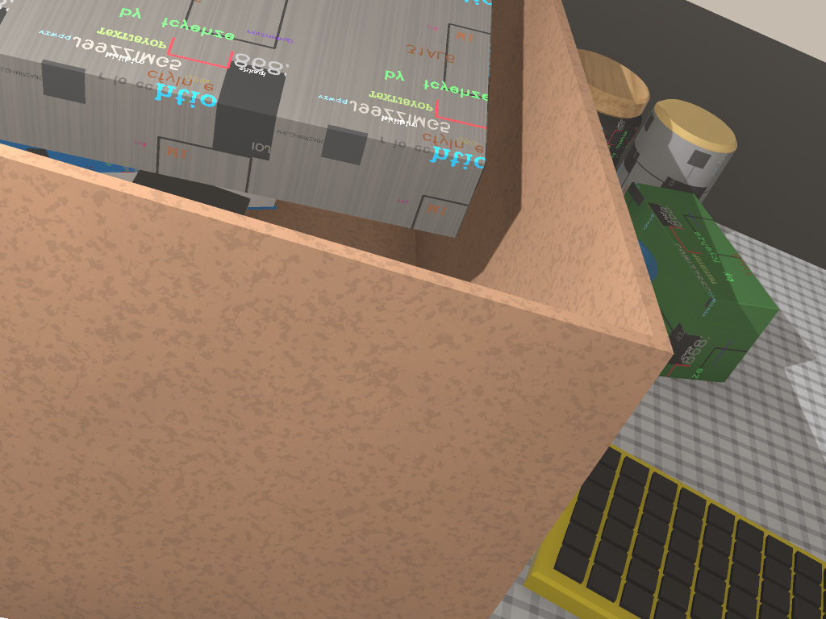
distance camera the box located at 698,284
about 68.2 cm
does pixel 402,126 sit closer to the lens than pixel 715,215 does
yep
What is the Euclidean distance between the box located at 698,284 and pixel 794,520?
about 16.5 cm
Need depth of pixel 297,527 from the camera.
about 37.5 cm
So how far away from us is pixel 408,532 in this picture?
about 37.7 cm
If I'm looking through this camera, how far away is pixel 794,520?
about 64.3 cm
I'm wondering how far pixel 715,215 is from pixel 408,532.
about 300.4 cm
